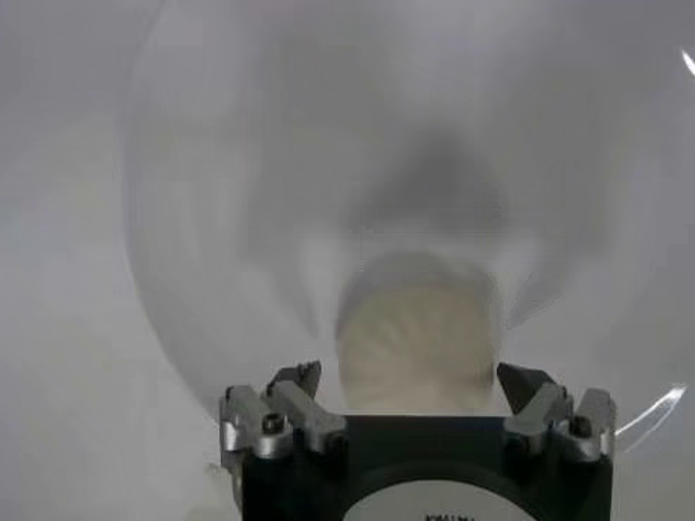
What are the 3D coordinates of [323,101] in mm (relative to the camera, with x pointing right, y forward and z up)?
(-11, 236, 79)

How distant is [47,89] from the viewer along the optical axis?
0.246 meters

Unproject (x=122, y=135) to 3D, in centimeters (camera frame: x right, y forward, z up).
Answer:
(-11.3, 24.7, 6.3)

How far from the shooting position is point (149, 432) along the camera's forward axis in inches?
10.25

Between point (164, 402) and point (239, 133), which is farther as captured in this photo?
point (164, 402)

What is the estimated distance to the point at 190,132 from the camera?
0.232 m

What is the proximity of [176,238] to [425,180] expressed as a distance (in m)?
0.128

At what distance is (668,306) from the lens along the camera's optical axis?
0.243 meters

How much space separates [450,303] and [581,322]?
77 mm

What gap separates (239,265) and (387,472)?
141 millimetres

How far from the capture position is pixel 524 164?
0.238 meters

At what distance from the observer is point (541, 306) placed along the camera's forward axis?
9.66 inches

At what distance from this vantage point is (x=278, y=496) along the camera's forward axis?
13.0 cm

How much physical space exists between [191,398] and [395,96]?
19.1cm

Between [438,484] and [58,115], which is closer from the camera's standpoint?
[438,484]

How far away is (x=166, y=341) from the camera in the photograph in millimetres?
244

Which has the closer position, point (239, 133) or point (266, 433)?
point (266, 433)

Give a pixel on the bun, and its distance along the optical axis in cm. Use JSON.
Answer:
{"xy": [416, 331], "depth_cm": 22.6}
